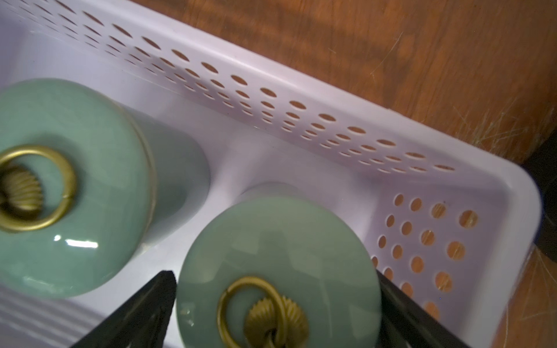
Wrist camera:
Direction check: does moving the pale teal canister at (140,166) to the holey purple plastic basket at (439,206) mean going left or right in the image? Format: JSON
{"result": "right"}
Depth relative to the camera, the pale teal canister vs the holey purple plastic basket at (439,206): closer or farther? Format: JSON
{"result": "closer"}
